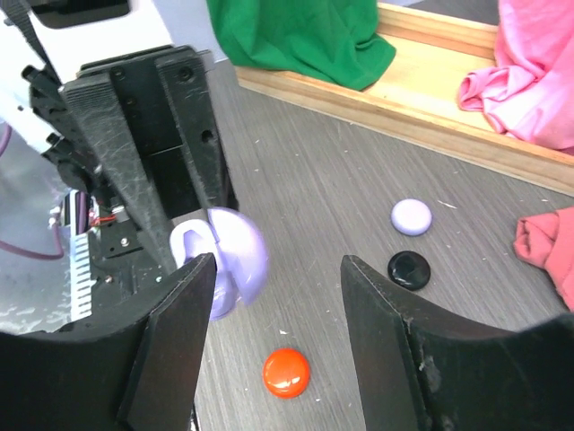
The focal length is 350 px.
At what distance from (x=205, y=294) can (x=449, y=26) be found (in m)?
0.63

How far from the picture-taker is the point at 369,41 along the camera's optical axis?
612mm

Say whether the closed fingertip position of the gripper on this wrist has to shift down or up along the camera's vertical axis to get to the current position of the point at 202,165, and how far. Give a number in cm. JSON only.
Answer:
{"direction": "up", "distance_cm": 4.6}

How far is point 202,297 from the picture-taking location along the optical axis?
128 millimetres

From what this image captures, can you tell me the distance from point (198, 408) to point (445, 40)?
660 millimetres

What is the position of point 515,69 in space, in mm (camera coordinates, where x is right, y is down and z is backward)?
(348, -224, -520)

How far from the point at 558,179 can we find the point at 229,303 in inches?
18.67

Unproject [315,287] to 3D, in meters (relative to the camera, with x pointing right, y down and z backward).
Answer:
(0.040, 0.083, -0.428)

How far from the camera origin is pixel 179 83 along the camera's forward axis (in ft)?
0.57

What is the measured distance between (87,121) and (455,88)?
1.835 ft

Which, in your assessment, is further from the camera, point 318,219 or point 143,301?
point 318,219

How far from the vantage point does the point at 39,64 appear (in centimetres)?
27.2

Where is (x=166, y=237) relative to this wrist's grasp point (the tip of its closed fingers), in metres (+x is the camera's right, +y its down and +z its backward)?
(-0.055, -0.009, -0.025)

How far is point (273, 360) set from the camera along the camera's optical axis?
373 millimetres

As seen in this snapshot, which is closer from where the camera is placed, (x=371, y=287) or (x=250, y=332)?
(x=371, y=287)

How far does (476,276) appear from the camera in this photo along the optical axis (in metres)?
0.41

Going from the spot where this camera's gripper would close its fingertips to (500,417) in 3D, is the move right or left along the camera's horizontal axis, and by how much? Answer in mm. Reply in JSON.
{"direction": "right", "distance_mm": 32}

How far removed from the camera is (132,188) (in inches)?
6.82

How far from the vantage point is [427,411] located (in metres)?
0.07

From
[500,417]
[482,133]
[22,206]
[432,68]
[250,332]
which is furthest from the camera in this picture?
[432,68]

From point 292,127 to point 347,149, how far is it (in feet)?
0.32

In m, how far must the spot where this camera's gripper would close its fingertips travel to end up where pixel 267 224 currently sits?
0.33

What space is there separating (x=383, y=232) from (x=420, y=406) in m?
0.40

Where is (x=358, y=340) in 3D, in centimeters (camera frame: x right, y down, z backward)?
(2.5, 4.0, -11.8)

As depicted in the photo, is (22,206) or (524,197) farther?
(22,206)

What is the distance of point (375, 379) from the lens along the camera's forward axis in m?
0.10

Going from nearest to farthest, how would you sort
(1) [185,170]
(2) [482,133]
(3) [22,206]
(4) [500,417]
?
(4) [500,417]
(1) [185,170]
(2) [482,133]
(3) [22,206]
